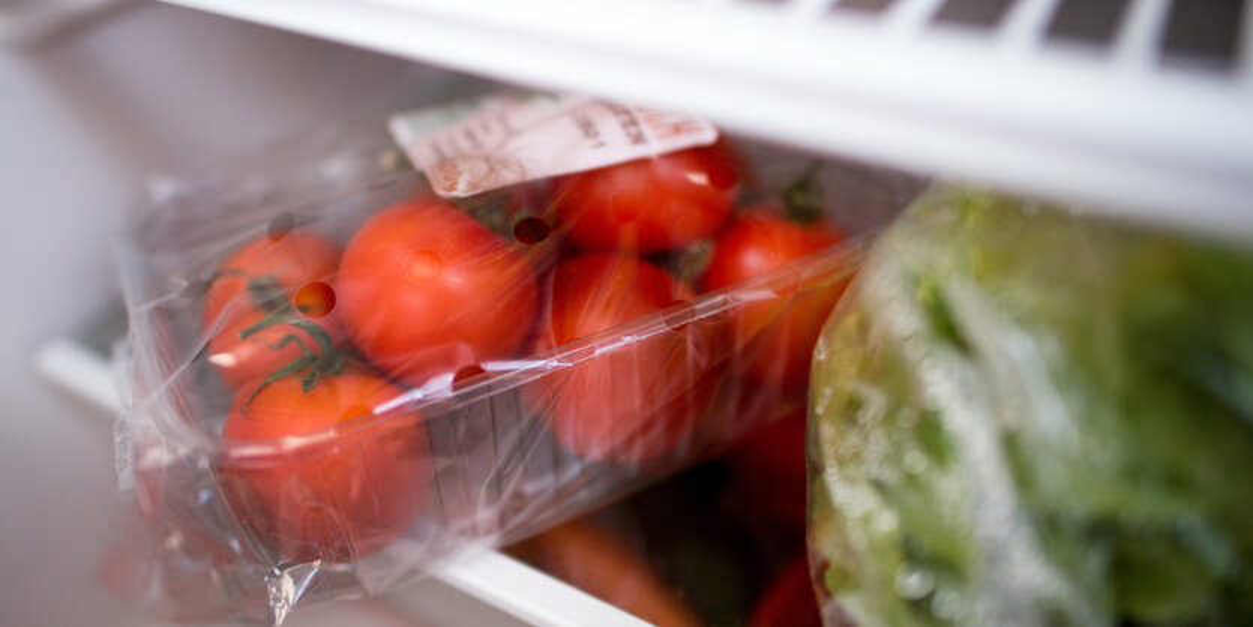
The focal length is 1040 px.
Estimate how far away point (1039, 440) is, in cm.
19.3
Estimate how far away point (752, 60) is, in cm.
18.2
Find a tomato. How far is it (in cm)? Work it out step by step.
Location: (324, 467)
Edges: (224, 449), (428, 485)
Size in pixels = √((428 − 224)² + (485 − 449)²) = 207 px
Actual size ≈ 5.2 cm
Depth = focal length × actual size ÷ size in pixels = 1040 × 5.2 ÷ 207 = 26.1 cm
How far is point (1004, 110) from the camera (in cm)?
16.7
